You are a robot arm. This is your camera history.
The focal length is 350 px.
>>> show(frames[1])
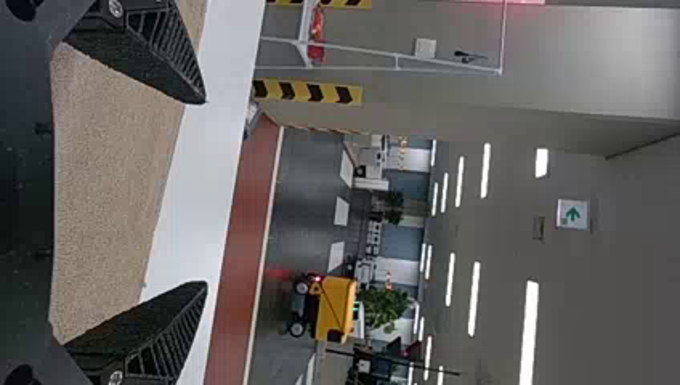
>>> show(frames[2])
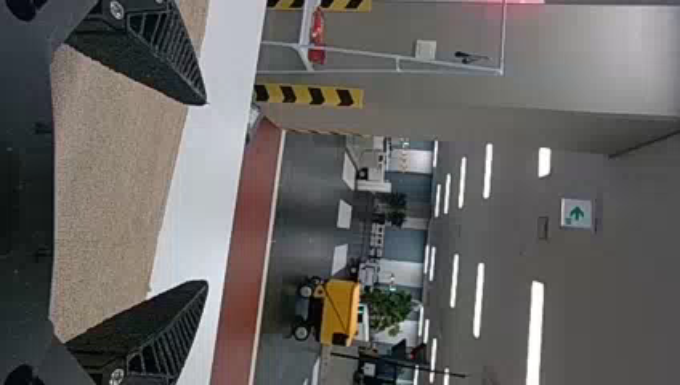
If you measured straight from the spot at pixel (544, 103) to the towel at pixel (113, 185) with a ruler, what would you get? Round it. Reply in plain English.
It comes to 2.2 m.
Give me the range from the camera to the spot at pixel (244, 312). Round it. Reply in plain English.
The camera is 2.7 m from the spot at pixel (244, 312).
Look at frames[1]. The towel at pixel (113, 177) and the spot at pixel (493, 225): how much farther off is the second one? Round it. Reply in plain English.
Depth difference is 5.3 m.
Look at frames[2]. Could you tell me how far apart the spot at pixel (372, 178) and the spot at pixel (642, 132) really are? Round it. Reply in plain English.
It comes to 7.4 m.
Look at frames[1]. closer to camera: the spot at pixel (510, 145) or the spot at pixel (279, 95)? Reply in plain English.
The spot at pixel (279, 95), I think.
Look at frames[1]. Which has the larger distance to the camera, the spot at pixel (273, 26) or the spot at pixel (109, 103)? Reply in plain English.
The spot at pixel (273, 26) is further.
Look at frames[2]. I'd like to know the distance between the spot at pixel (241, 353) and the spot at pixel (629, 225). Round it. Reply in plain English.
roughly 3.0 m
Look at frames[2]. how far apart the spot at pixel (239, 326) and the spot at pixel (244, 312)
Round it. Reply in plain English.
That's roughly 0.1 m.
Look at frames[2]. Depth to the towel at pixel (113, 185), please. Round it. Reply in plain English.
Approximately 0.3 m.
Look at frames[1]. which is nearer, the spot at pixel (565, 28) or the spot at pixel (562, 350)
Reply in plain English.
I'd say the spot at pixel (565, 28).
